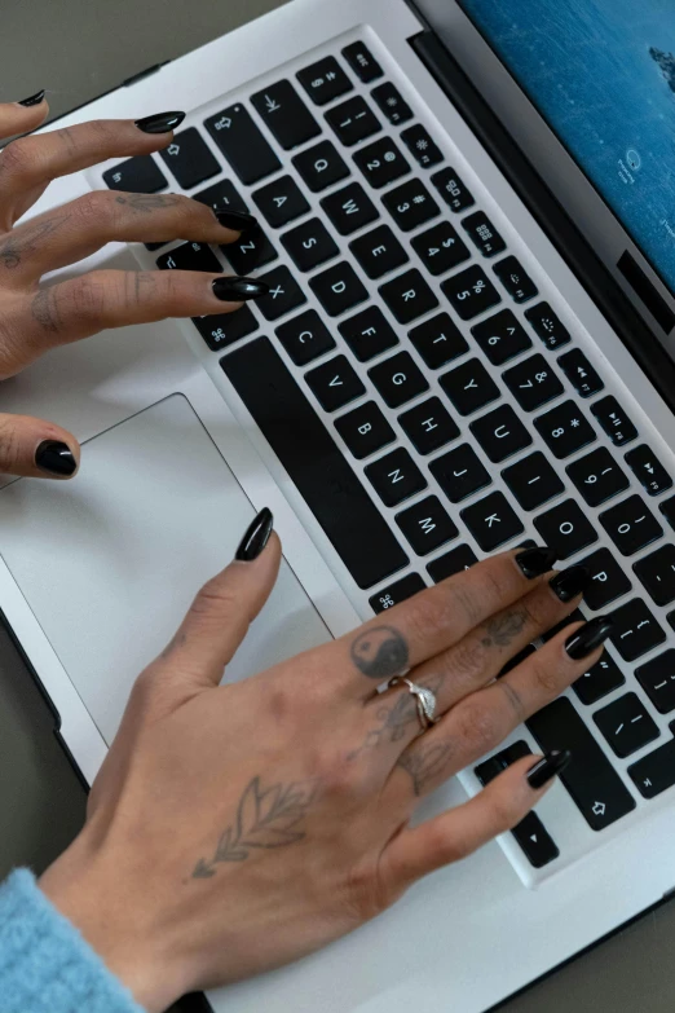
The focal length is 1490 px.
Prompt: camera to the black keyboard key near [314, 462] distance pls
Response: 0.496 meters

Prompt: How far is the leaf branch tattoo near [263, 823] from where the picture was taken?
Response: 0.450 meters

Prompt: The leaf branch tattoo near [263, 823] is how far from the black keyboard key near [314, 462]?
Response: 0.121 meters

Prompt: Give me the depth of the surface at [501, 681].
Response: 0.467 meters

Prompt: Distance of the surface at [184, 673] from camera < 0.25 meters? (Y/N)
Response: N

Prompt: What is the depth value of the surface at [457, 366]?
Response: 0.500 meters

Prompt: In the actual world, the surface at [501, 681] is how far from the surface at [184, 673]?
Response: 0.099 meters

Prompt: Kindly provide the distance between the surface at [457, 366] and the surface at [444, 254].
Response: 0.042 meters

